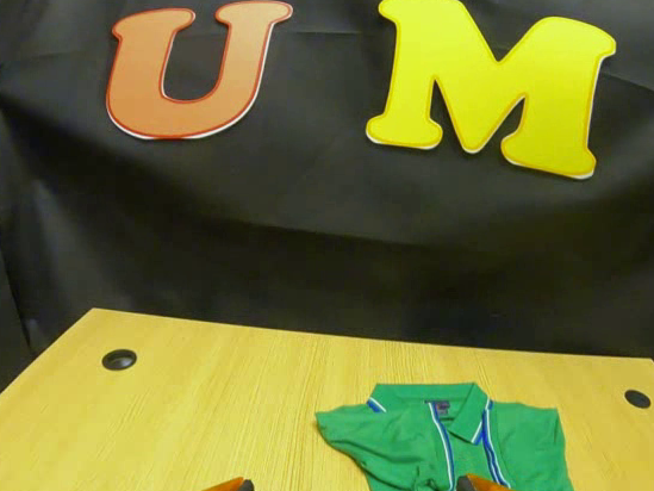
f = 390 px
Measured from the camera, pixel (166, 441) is 350 mm away.
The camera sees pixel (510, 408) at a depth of 400 mm.
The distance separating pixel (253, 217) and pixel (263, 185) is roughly 57 mm.
